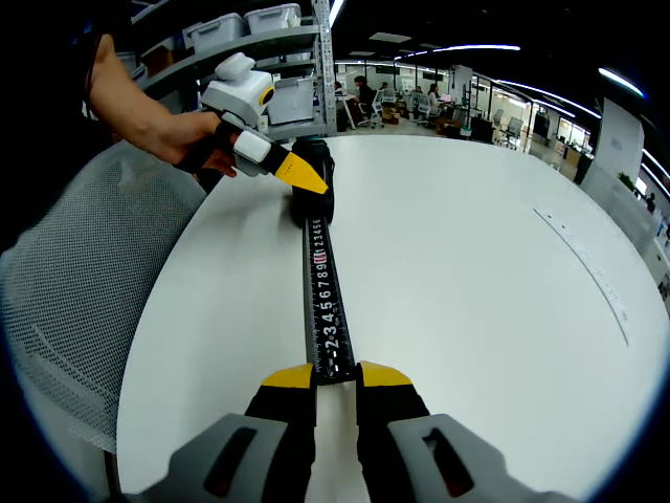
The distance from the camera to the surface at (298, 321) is 163 millimetres.
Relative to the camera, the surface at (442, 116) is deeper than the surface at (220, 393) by 3742 millimetres.
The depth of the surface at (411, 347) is 141 millimetres.
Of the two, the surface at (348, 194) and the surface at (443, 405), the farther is the surface at (348, 194).
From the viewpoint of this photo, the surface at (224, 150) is 204 millimetres away.
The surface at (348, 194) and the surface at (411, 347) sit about 225 millimetres from each other.
